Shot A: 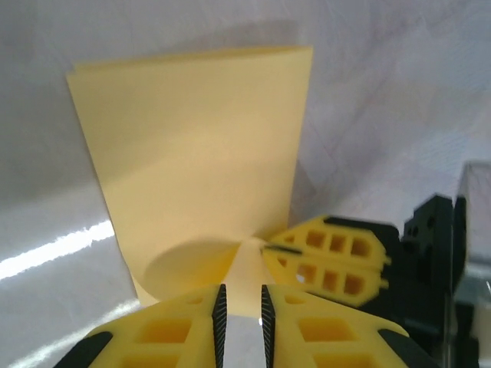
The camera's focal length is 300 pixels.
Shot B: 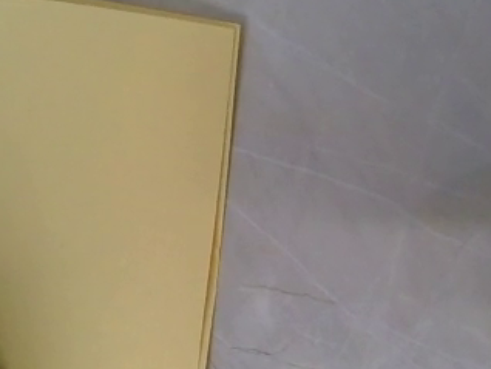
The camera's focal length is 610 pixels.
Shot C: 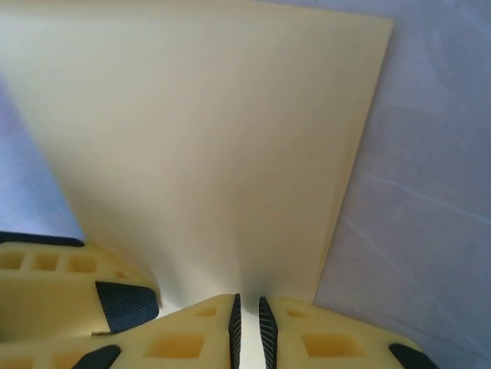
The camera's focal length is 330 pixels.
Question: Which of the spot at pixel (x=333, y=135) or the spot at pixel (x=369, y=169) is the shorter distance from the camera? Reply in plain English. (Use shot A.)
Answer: Of the spot at pixel (x=333, y=135) and the spot at pixel (x=369, y=169), the one in front from the camera's view is the spot at pixel (x=333, y=135).

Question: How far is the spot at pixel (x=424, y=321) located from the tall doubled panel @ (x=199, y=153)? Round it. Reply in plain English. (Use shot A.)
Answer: The estimated distance from the tall doubled panel @ (x=199, y=153) to the spot at pixel (x=424, y=321) is 12cm.

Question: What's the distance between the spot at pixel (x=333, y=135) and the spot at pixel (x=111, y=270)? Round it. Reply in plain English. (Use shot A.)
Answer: distance from the spot at pixel (x=333, y=135) to the spot at pixel (x=111, y=270) is roughly 14cm

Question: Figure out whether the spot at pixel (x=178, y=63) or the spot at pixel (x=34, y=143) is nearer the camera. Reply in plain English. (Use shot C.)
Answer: Between the spot at pixel (x=34, y=143) and the spot at pixel (x=178, y=63), the one more in the foreground is the spot at pixel (x=178, y=63).

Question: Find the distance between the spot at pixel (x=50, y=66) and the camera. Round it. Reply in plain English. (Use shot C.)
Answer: The distance from the camera to the spot at pixel (x=50, y=66) is 10cm.

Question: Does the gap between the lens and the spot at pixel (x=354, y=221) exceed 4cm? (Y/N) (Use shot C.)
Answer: Y

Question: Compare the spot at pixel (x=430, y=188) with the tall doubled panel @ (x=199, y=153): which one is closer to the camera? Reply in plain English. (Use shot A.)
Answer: Of the tall doubled panel @ (x=199, y=153) and the spot at pixel (x=430, y=188), the one nearer the lens is the tall doubled panel @ (x=199, y=153).

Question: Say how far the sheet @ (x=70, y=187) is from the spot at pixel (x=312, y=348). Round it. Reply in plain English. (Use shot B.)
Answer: Measured in 3D, the distance from the sheet @ (x=70, y=187) to the spot at pixel (x=312, y=348) is 7cm.

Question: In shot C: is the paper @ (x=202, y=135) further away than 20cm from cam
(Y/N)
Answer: N

